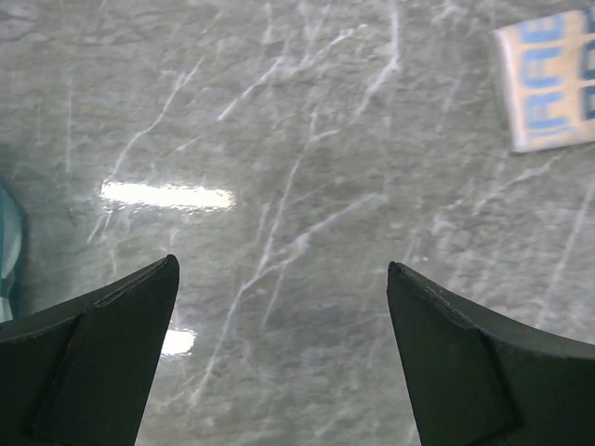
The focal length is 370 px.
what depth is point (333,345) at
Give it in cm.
32.7
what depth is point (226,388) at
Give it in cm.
31.1
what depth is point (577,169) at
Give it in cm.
37.8
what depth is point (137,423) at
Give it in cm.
11.4
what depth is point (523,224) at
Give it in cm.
36.4
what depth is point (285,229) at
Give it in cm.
32.4
